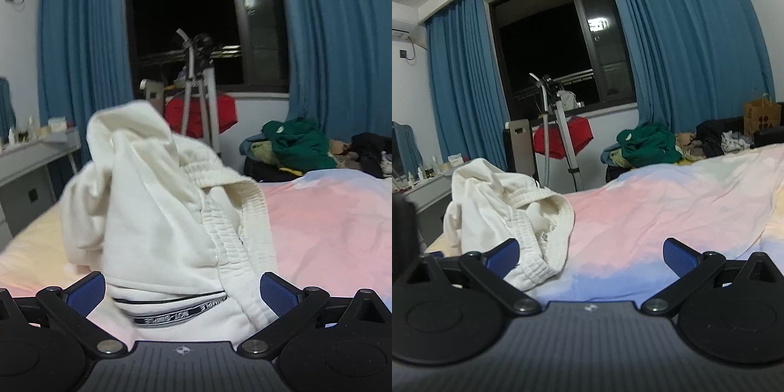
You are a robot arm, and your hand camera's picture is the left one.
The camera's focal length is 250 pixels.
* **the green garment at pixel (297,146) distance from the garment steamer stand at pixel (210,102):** 0.5 meters
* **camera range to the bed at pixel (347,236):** 0.3 meters
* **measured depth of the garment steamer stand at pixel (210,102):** 1.1 meters
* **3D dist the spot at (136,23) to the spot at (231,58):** 0.8 meters
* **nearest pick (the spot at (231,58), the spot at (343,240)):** The spot at (343,240)
